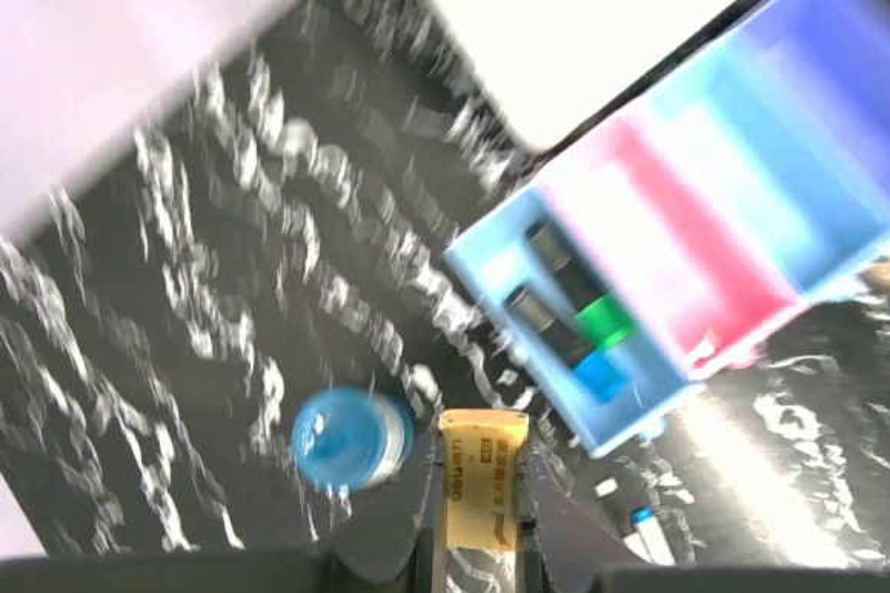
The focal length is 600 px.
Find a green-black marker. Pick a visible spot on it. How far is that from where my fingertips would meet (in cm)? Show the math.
Where the fingertips would meet: pixel (486, 452), depth ≈ 14.9 cm
Green-black marker: pixel (606, 323), depth ≈ 42.3 cm
Forward = object depth - fingertip depth = 42.3 - 14.9 = 27.4 cm
Right of the fingertips ≈ 8.1 cm
Down from the fingertips ≈ -5.5 cm
Straight-line distance = √(forward² + right² + down²) = √(27.4² + 8.1² + (-5.5)²) = 29.1 cm
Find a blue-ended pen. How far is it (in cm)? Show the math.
Pixel: (592, 369)
Opposite edges: (513, 291), (616, 392)
Apparent span = √((616 - 513)² + (392 - 291)²) = 144 px
Actual span ≈ 10.5 cm
Distance = focal length · actual span / apparent span = 600 · 10.5 / 144 = 43.8 cm
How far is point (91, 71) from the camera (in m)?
0.459
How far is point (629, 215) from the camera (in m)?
0.445
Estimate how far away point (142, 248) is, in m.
0.514
